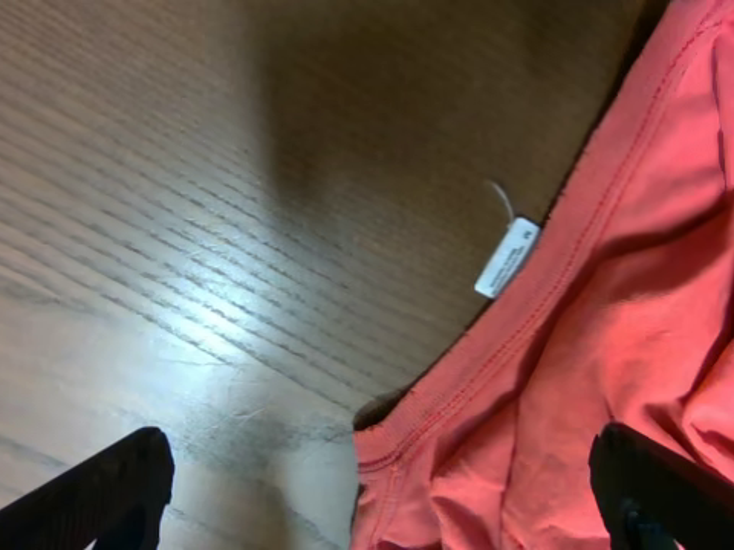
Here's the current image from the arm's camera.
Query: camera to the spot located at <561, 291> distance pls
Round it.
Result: 0.19 m
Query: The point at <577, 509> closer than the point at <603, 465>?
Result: No
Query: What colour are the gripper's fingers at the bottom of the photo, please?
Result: Black
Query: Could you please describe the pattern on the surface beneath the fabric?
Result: It has a wood grain pattern with dark streaks running diagonally.
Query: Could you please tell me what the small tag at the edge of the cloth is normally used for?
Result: Showing size or care information
